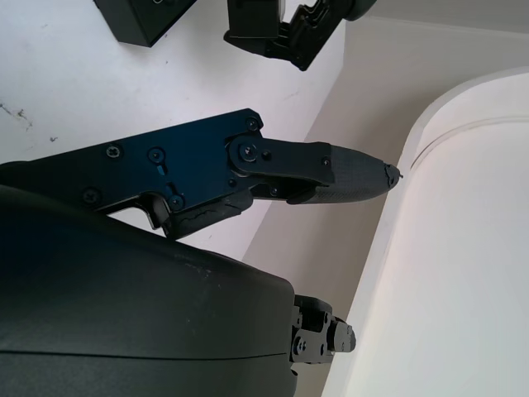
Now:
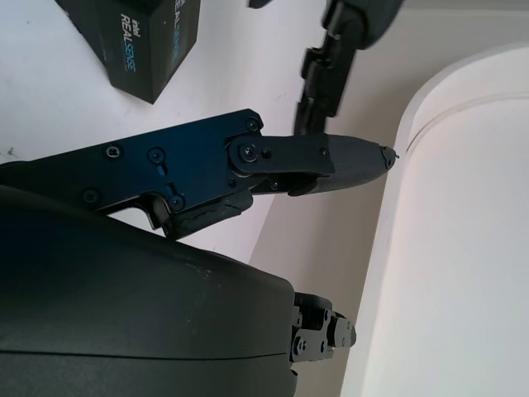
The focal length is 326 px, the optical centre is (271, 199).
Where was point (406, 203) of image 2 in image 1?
[406, 215]
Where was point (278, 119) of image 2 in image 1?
[287, 119]
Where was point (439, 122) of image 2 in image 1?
[448, 139]
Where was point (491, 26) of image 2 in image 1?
[509, 49]
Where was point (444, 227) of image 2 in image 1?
[442, 242]
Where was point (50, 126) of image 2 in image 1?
[62, 91]
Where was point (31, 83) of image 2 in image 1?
[49, 47]
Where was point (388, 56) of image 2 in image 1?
[403, 69]
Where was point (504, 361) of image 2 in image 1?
[489, 381]
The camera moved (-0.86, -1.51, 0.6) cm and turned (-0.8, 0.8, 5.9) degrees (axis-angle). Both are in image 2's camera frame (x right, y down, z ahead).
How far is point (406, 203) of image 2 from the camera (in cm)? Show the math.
In image 1: (406, 215)
Lens distortion: small
With the camera's turn undone = (406, 215) rotated by (0.8, -0.8, -5.9) degrees = (401, 197)
Shift in y = 197 − 203 = -6 px, too small to triangulate
Depth by eye ≈ 82.7 cm
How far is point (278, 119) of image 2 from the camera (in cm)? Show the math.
In image 1: (287, 119)
Lens distortion: small
With the camera's turn undone = (287, 119) rotated by (0.8, -0.8, -5.9) degrees = (274, 113)
Shift in y = 113 − 119 = -6 px, too small to triangulate
Depth by eye ≈ 74.6 cm
